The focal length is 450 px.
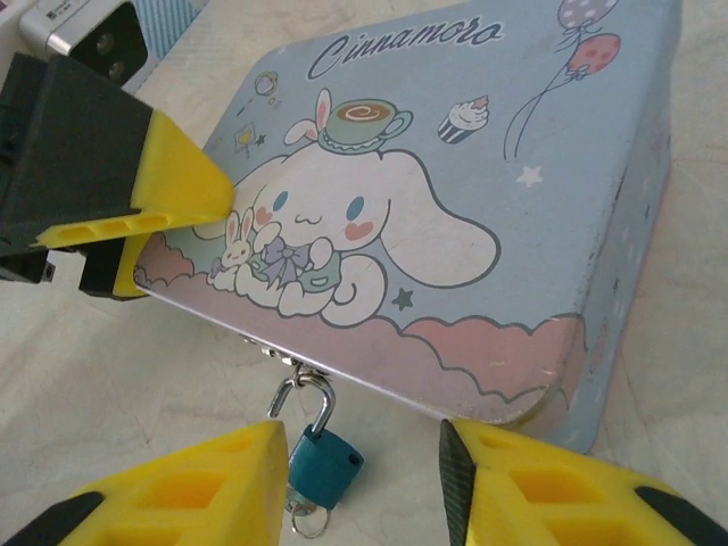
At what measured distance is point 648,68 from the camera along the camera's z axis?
102mm

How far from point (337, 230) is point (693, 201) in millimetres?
125

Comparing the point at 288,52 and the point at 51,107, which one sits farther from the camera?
the point at 288,52

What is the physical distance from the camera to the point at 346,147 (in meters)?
0.147

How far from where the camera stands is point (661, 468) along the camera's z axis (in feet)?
0.415

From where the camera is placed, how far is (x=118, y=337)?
313 millimetres

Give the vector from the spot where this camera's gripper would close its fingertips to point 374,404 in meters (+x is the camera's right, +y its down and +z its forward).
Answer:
(0.005, 0.018, 0.091)

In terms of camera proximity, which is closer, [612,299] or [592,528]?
[592,528]

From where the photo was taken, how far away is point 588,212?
0.094m

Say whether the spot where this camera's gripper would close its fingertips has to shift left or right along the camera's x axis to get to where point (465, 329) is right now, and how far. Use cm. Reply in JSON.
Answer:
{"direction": "right", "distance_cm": 2.2}

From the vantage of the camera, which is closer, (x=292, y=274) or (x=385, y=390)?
(x=385, y=390)

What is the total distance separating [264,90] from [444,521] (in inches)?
7.29

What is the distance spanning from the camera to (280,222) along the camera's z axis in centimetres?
14.8

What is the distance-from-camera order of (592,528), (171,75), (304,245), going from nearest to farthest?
(592,528), (304,245), (171,75)

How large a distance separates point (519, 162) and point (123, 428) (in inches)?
10.46

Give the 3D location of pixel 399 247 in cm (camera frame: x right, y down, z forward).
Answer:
(1.1, -0.7, 11.7)

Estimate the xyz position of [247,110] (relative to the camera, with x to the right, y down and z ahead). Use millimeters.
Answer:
(-49, -72, 196)

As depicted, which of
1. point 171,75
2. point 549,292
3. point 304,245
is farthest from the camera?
point 171,75

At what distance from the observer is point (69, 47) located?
185 millimetres

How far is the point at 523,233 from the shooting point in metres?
0.100

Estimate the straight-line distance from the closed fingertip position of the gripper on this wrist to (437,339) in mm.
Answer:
27

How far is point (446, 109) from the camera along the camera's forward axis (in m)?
0.130

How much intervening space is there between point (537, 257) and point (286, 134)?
0.112 metres

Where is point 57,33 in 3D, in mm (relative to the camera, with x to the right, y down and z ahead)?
(-126, -101, 185)

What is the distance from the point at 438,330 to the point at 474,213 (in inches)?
1.20

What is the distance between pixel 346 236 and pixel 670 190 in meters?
0.122

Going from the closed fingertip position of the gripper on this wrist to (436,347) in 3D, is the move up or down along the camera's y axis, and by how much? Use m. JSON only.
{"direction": "up", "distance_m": 0.019}
